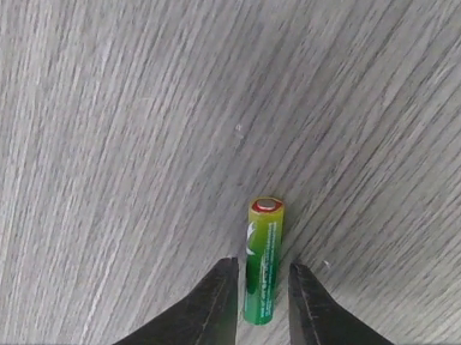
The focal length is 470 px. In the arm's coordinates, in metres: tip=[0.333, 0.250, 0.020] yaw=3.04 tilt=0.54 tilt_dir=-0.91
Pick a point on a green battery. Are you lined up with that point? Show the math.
Green battery: pixel (267, 211)
Where the gripper would land: (261, 276)
Gap right in the picture ≈ 0.002 m
Gap up in the picture ≈ 0.024 m
Picture right, in the arm's axes = (cos(yaw), sin(yaw)) = (cos(3.04), sin(3.04)) = (-0.995, 0.101)
Picture up, in the arm's axes = (-sin(yaw), cos(yaw)) = (-0.101, -0.995)
Move = gap right × picture right + gap up × picture up = 0.002 × (-0.995, 0.101) + 0.024 × (-0.101, -0.995) = (-0.004, -0.024) m
Goal = tip + move = (0.333, 0.250) + (-0.004, -0.024) = (0.329, 0.226) m
Distance to move = √((-0.004)² + (-0.024)²) = 0.024 m
Lined up (within 0.02 m)? 0.024 ≥ 0.02, so no
